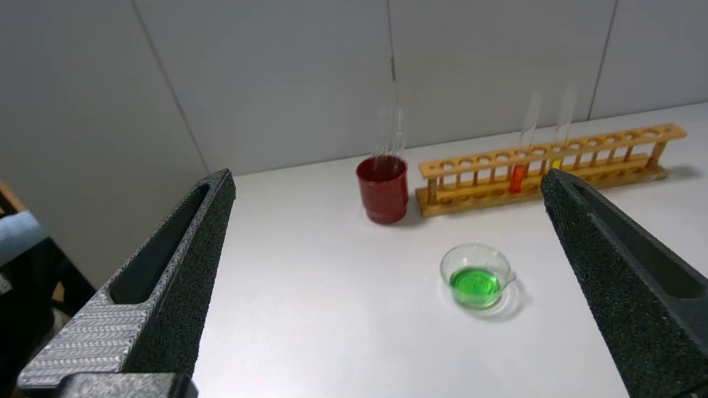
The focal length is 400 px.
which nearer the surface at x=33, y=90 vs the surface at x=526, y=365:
the surface at x=526, y=365
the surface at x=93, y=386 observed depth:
6.2 centimeters
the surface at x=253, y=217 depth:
71.0 centimeters
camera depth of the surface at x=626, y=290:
8.2 centimeters
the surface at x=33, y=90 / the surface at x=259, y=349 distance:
62.8 centimeters
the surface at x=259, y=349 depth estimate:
50.9 centimeters
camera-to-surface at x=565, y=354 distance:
44.3 centimeters
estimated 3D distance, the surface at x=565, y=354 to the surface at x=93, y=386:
49.4 centimeters
